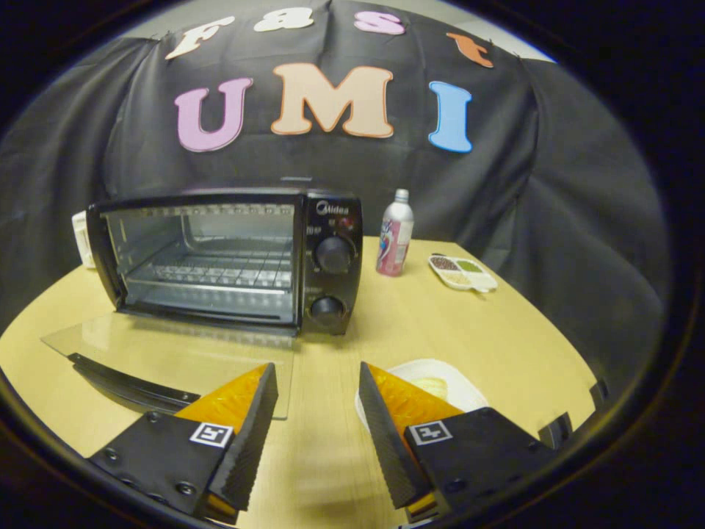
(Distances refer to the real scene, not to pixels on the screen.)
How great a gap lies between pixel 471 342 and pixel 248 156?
780mm

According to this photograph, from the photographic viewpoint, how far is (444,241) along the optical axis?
2.754 ft

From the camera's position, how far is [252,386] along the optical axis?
100 mm

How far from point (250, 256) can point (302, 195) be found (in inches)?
10.38

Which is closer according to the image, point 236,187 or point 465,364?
point 236,187

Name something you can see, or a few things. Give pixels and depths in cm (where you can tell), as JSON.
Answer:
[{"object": "small white divided dish", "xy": [462, 271], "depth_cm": 54.2}, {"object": "dark handle", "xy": [130, 386]}, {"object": "white plate", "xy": [446, 378]}, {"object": "black toaster oven", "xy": [228, 253], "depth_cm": 42.0}]

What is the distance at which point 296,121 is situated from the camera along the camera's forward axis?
0.583m

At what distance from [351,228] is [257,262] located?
246 millimetres

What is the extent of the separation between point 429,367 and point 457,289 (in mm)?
276

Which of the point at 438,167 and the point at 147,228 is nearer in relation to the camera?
the point at 147,228

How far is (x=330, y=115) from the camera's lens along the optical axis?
23.06 inches

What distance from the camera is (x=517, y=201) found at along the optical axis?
765mm

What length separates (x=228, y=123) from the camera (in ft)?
1.793

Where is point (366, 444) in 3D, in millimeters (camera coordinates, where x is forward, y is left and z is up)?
(167, -21, -195)

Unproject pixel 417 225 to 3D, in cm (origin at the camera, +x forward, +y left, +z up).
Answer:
(80.0, -22.6, 15.2)

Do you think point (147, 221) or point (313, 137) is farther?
point (313, 137)

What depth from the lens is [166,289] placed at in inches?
11.07

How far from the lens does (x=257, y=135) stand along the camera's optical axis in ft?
1.932
